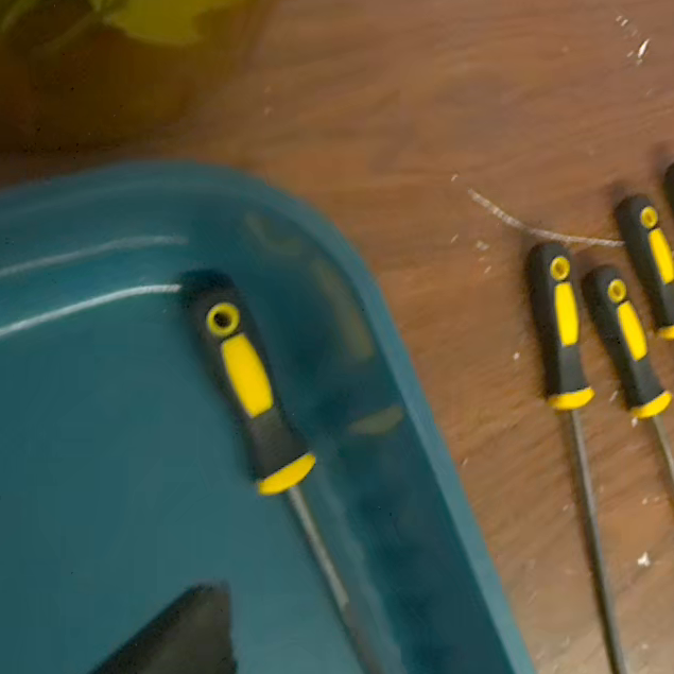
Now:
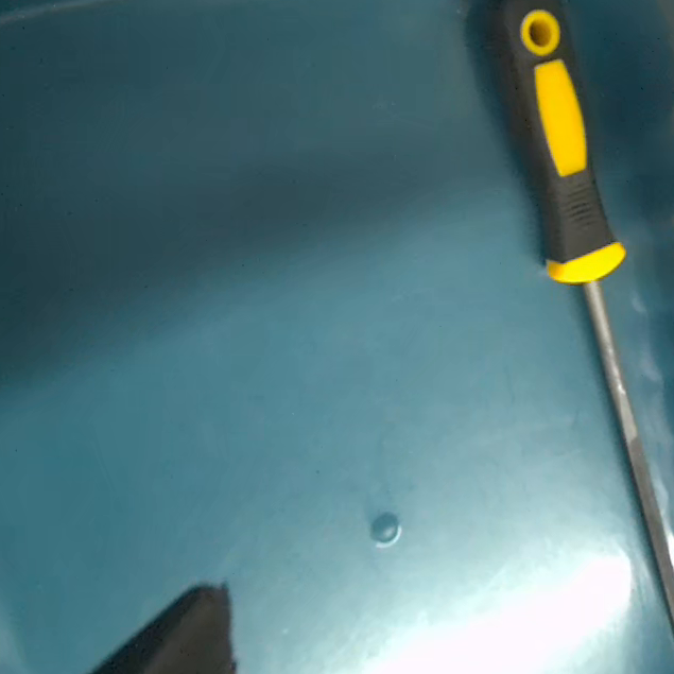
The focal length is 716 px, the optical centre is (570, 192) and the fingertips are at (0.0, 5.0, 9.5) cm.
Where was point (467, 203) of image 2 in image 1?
[191, 447]
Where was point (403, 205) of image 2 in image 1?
[134, 463]
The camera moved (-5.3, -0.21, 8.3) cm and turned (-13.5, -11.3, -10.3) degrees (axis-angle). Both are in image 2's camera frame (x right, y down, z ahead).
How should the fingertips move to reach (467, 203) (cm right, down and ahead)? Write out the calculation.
Match in image 1: (191, 447)
Lens distortion: small
Corrected for the turn = (191, 447) rotated by (13.5, 11.3, 10.3) degrees = (348, 206)
Shift in x = 348 - 467 = -119 px
Pixels from centre = 348 - 570 = -222 px
Depth = (focal length · move right - pixels from centre · move ahead) / shift = (716 · (-5.3) - (-222) · 8.3) / (-119) = (-3794.8 - (-1842.6)) / (-119) = -1952.2 / (-119) = 16.4 cm
Right of the camera = (x - centre x) · depth / focal length = (467 - 570) · 16.4 / 716 = -2.4 cm
Down from the camera = (y - centre y) · depth / focal length = (203 - 192) · 16.4 / 716 = 0.3 cm
From the fingertips = (right, down, depth) - fingertips = (-2.4, 0.3, 16.4) - (0.0, 5.0, 9.5) = (-2.4, -4.7, 6.9) cm
Between the fingers? no
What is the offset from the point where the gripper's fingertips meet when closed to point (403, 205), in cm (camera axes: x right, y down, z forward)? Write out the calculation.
Match in image 1: (134, 463)
Lens distortion: small
Corrected for the turn = (134, 463) rotated by (13.5, 11.3, 10.3) degrees = (302, 209)
Shift in x = 302 - 403 = -101 px
Pixels from centre = 302 - 570 = -268 px
Depth = (focal length · move right - pixels from centre · move ahead) / shift = (716 · (-5.3) - (-268) · 8.3) / (-101) = (-3794.8 - (-2224.4)) / (-101) = -1570.4 / (-101) = 15.5 cm
Right of the camera = (x - centre x) · depth / focal length = (403 - 570) · 15.5 / 716 = -3.6 cm
Down from the camera = (y - centre y) · depth / focal length = (205 - 192) · 15.5 / 716 = 0.3 cm
From the fingertips = (right, down, depth) - fingertips = (-3.6, 0.3, 15.5) - (0.0, 5.0, 9.5) = (-3.6, -4.7, 6.0) cm
Between the fingers? no
